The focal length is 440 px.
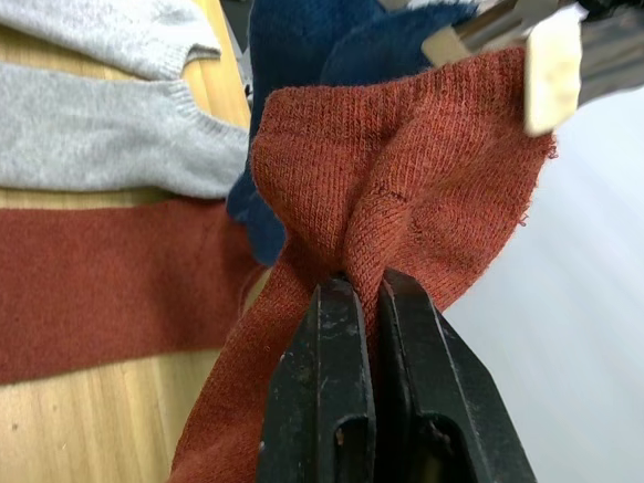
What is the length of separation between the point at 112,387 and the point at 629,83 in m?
0.250

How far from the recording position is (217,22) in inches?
14.73

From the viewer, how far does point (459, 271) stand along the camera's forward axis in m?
0.112

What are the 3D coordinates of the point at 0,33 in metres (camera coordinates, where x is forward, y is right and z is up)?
(0.267, -0.201, 0.130)

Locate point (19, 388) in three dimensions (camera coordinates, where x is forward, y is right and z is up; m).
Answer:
(0.203, -0.143, -0.070)

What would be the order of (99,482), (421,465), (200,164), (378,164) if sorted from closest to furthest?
(421,465), (378,164), (99,482), (200,164)

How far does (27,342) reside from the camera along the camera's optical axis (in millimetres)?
209

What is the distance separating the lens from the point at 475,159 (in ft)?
0.325

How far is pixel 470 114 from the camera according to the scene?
96mm

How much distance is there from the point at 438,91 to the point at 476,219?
33mm

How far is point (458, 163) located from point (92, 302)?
8.44 inches

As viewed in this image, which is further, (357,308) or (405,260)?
(405,260)

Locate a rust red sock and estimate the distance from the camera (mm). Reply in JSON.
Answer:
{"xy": [415, 161], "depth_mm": 95}

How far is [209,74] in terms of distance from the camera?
34.8 centimetres

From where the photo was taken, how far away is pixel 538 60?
0.087 meters

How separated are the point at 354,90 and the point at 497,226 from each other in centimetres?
5.0

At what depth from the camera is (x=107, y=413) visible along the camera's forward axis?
21.9cm

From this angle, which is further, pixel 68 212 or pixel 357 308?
pixel 68 212
